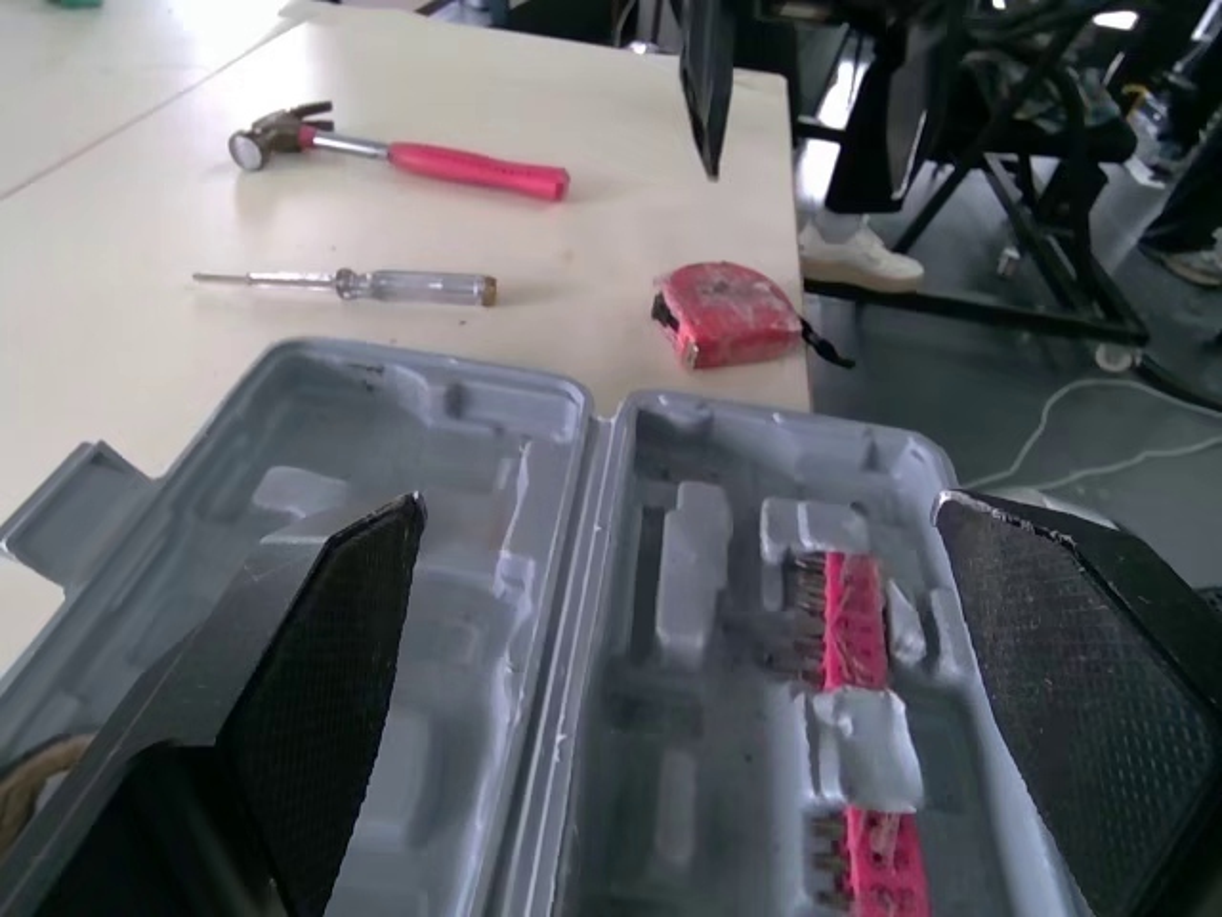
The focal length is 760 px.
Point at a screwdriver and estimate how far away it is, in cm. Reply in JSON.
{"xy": [350, 285], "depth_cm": 32.9}
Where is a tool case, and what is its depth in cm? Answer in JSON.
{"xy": [621, 734], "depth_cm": 18.8}
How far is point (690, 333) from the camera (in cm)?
32.1
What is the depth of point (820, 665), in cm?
20.6
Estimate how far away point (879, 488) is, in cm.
26.8
